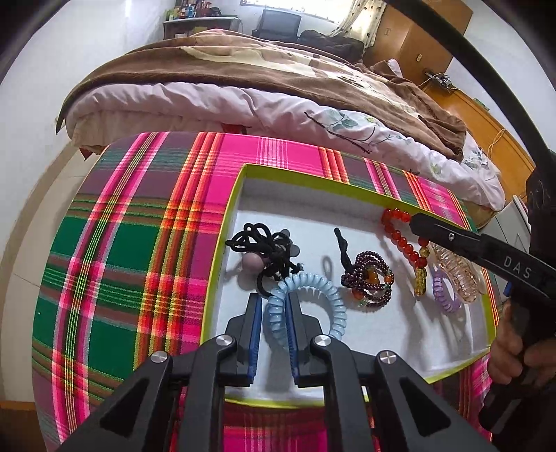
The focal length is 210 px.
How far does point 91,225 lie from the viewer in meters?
0.130

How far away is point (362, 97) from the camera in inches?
24.53

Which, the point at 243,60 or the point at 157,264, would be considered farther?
the point at 243,60

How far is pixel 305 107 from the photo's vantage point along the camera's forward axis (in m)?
0.422

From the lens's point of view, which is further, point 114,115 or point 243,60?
point 243,60

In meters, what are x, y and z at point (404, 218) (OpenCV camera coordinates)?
(0.121, -0.024, 0.173)

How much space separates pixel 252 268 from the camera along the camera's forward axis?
129mm

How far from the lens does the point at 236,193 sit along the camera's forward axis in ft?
0.461

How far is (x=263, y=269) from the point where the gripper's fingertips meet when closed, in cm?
2.0

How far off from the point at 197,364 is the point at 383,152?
0.586 metres

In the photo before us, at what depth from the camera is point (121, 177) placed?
0.523ft

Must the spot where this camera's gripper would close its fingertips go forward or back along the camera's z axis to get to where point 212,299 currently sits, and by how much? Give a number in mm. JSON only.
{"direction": "back", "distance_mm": 28}

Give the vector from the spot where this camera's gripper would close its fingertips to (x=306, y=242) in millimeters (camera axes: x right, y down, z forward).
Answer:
(24, -35, 32)

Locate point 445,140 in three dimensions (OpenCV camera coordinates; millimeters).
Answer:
(804, -484, 681)

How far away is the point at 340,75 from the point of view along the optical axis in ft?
2.544

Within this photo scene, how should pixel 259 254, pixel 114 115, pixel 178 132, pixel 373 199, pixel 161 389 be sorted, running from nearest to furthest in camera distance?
pixel 161 389
pixel 259 254
pixel 373 199
pixel 178 132
pixel 114 115

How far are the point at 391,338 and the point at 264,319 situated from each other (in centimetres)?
10.0

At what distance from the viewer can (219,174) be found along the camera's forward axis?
184mm

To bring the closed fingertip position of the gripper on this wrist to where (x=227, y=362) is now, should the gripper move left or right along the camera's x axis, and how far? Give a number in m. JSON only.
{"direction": "left", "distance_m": 0.018}

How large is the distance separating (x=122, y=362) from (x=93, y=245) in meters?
0.091

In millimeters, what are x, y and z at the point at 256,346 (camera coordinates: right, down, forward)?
(-8, 43, 82)

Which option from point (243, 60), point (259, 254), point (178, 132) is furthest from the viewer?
point (243, 60)

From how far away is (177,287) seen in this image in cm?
12.7

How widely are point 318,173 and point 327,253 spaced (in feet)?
0.316

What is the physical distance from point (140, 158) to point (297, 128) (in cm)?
36.5

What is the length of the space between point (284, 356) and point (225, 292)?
0.055 metres

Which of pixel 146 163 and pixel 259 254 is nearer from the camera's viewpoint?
pixel 259 254
